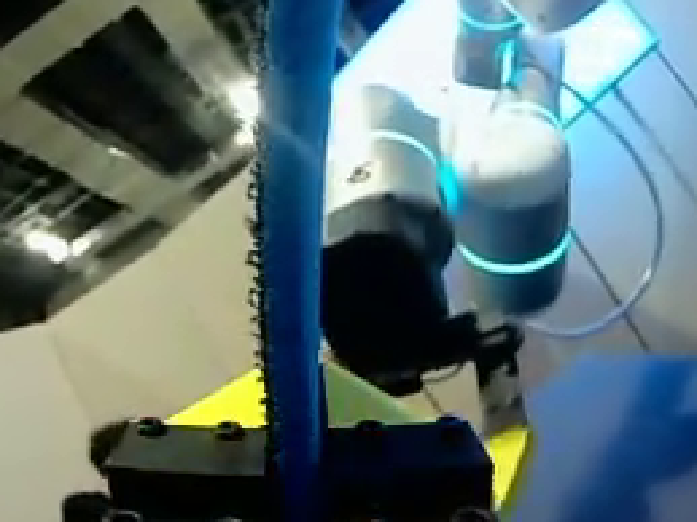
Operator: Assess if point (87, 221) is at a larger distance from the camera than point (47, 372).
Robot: Yes.
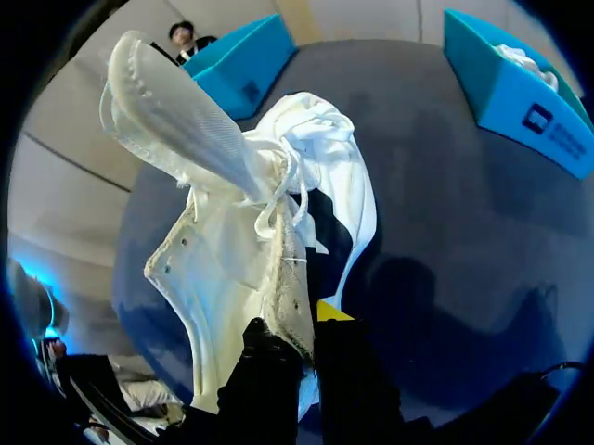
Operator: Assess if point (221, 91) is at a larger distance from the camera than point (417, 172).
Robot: Yes.
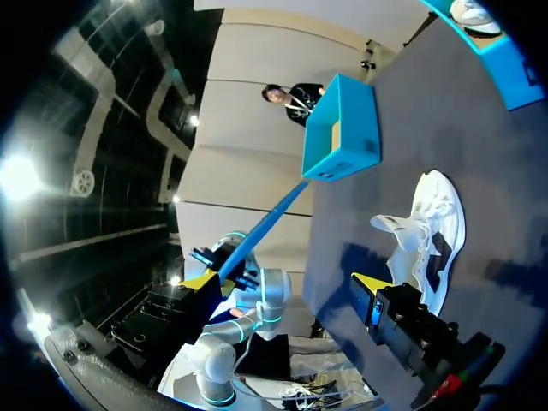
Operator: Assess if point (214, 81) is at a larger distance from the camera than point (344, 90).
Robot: Yes.
